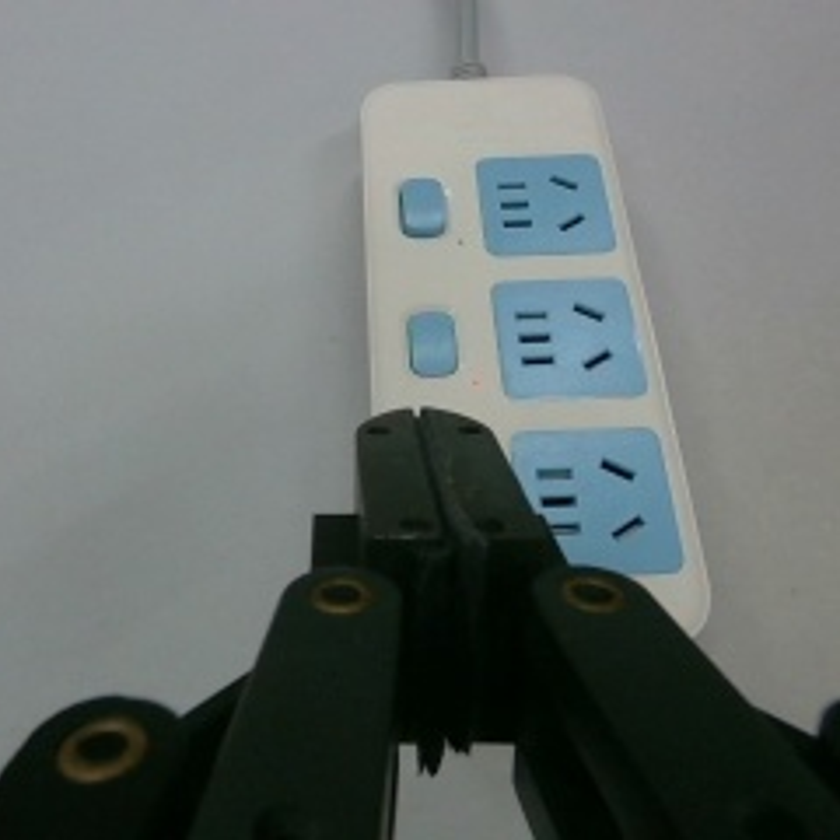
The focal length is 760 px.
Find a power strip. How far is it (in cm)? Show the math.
Pixel: (509, 316)
Edge pixels: (371, 396), (652, 334)
Size in pixels = √((652 − 371)² + (396 − 334)²) = 288 px
True size ≈ 7.2 cm
Depth = focal length × true size ÷ size in pixels = 760 × 7.2 ÷ 288 = 19.0 cm
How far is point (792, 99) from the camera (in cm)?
26.1
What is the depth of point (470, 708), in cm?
7.9
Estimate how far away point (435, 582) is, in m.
0.081
